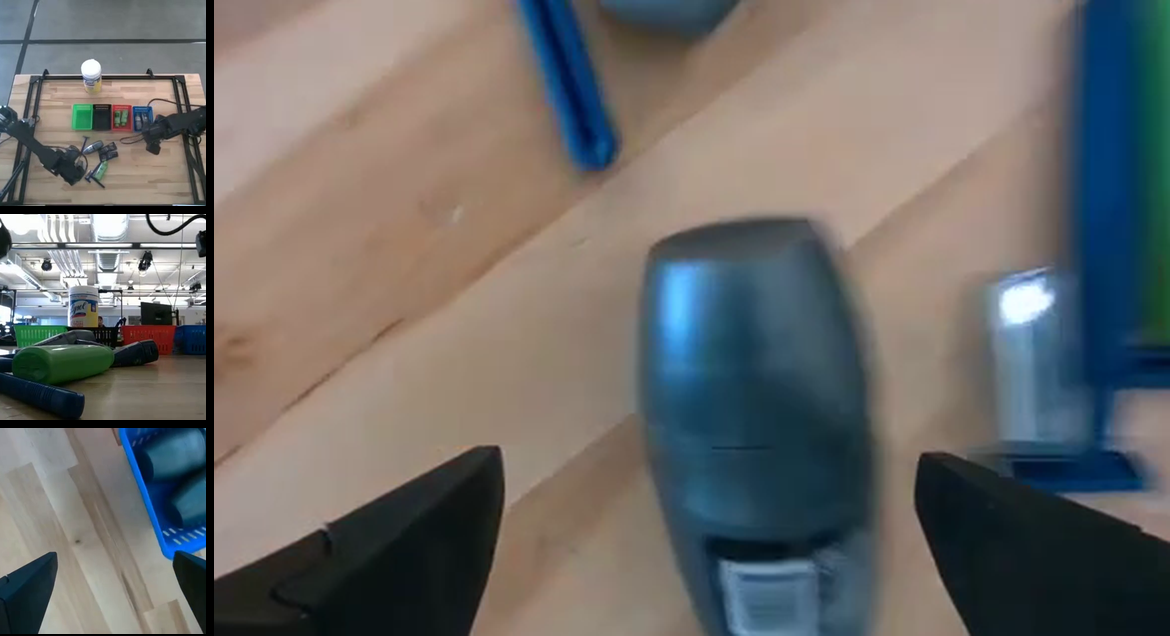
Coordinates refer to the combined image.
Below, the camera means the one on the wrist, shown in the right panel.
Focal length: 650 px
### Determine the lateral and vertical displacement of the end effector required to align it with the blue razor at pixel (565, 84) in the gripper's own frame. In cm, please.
left by 2.8, up by 6.4

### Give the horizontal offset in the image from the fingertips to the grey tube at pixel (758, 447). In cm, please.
right by 0.9

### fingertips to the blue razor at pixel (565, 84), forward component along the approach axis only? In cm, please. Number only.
4.7

